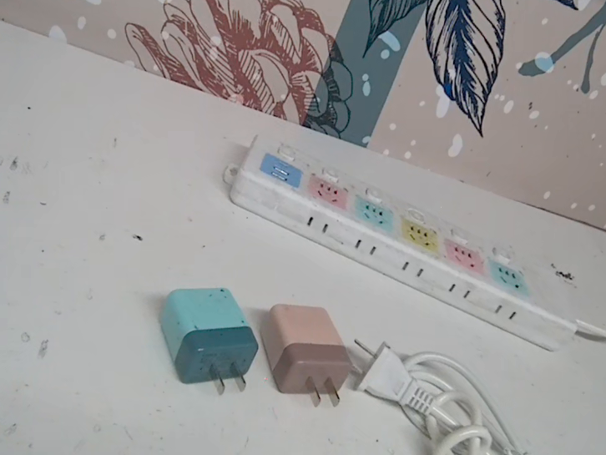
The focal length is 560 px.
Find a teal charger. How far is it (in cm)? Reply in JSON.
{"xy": [210, 339], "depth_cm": 29.6}
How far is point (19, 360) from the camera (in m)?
0.28
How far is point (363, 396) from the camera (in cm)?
34.8
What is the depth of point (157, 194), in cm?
42.2
